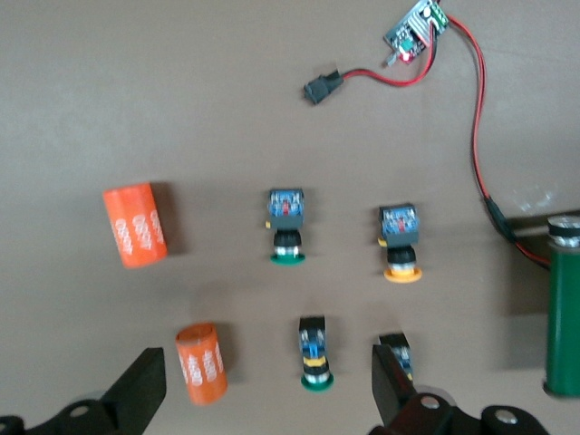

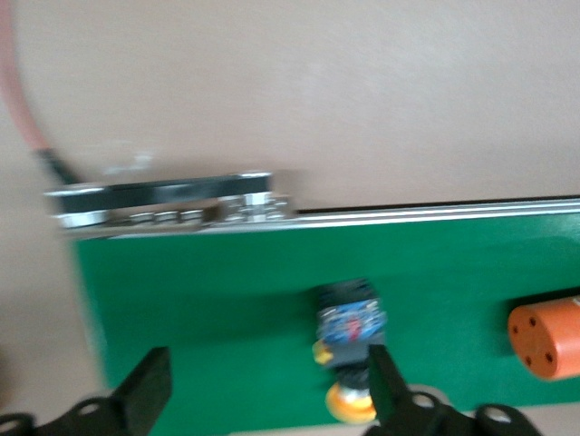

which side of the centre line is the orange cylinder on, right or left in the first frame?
Left
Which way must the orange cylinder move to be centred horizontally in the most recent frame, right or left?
Left
